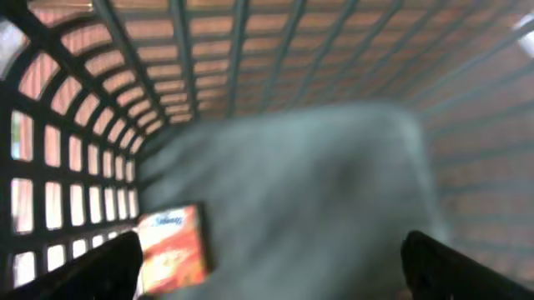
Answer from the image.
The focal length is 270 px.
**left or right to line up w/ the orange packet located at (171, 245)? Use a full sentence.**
The lateral correction needed for the orange packet located at (171, 245) is to the left.

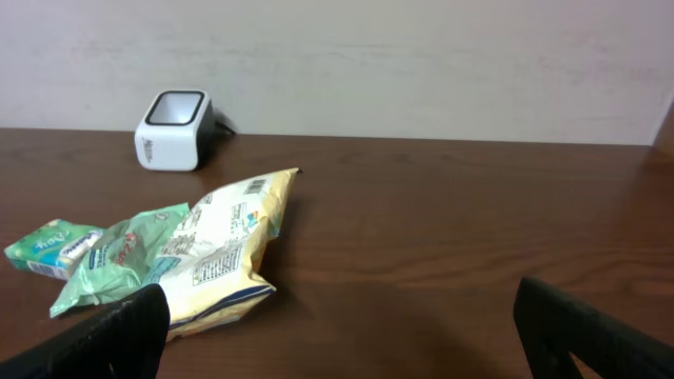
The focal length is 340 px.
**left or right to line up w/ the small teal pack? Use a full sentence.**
The lateral correction needed for the small teal pack is to the left.

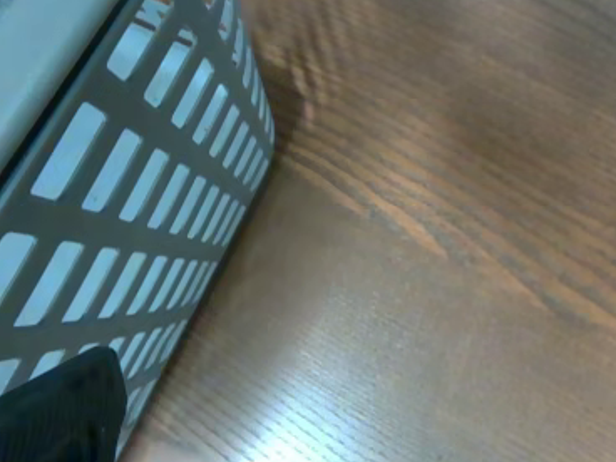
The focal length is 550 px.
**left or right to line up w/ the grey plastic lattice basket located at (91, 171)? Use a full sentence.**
The lateral correction needed for the grey plastic lattice basket located at (91, 171) is to the left.

